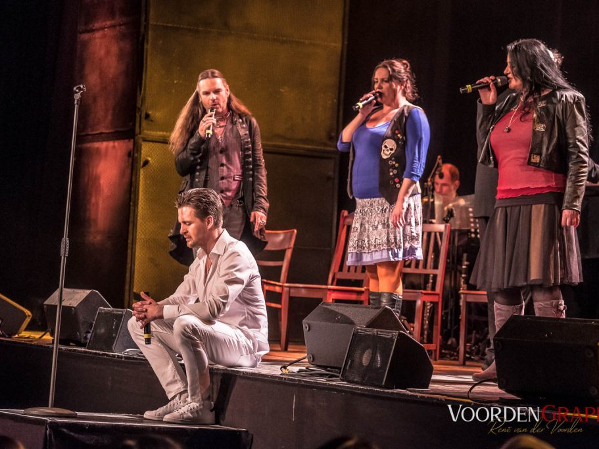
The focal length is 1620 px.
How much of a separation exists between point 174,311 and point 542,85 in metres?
1.85

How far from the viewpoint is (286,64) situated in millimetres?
12071

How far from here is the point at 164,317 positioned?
6.97 meters

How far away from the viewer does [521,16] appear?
521 inches

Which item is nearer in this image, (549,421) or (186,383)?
(549,421)

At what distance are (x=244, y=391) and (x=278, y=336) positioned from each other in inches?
188

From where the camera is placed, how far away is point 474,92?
14.3 metres

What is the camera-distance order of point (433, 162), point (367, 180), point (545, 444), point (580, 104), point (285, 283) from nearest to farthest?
1. point (545, 444)
2. point (580, 104)
3. point (367, 180)
4. point (285, 283)
5. point (433, 162)

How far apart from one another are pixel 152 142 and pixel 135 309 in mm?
4682

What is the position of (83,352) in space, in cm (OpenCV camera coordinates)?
(-117, 69, 884)

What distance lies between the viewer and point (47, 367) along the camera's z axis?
9181 mm

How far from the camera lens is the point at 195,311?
698 cm

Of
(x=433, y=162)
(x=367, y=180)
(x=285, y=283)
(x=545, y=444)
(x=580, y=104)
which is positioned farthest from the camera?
(x=433, y=162)

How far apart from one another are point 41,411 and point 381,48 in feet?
25.7

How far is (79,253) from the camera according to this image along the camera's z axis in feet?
39.6

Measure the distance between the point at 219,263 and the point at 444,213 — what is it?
6.13 m

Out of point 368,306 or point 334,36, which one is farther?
point 334,36

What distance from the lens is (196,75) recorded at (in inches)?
459

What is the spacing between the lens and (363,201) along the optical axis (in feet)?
26.8

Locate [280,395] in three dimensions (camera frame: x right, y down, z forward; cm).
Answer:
(-8, 71, 676)

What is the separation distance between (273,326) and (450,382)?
4.88 meters

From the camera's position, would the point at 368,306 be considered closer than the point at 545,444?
No

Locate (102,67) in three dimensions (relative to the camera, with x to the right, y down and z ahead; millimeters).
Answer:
(-1472, -1173, 12127)
